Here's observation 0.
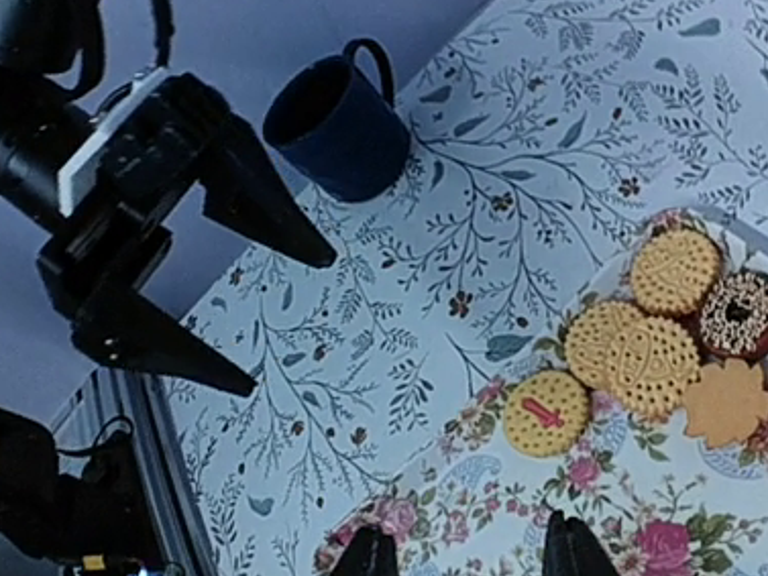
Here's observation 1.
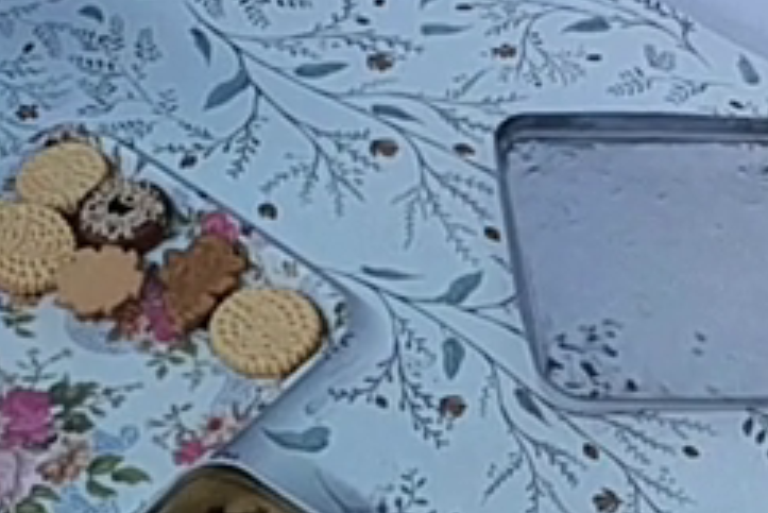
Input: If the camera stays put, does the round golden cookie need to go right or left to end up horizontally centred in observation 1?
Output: Right
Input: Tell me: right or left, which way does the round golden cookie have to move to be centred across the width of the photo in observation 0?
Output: Left
